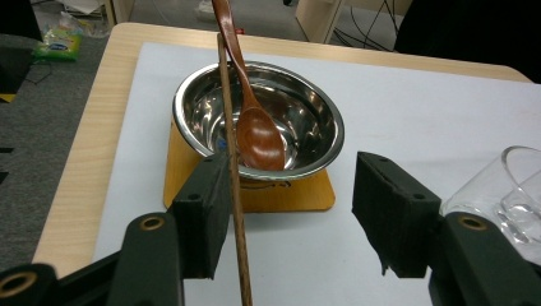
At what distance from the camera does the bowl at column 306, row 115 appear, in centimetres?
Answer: Close to 25.8 cm.
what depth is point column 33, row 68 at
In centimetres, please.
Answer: 118.6 cm from the camera.
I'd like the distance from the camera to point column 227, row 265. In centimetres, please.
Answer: About 18.8 cm from the camera.
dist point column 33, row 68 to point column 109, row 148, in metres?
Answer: approx 1.330 m
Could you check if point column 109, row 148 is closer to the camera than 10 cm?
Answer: No.
